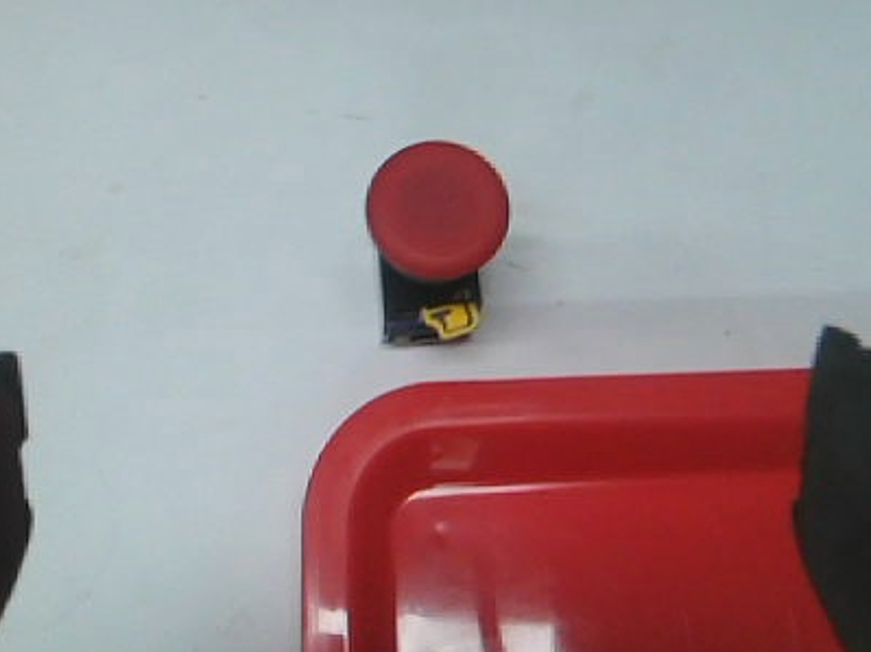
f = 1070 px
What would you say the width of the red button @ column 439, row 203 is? 0.037 meters
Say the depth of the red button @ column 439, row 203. 0.283 meters
